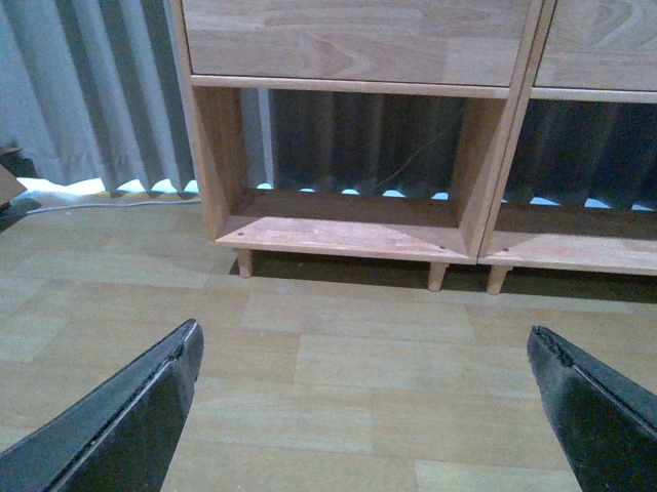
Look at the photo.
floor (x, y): (339, 410)
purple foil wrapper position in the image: no purple foil wrapper in this image
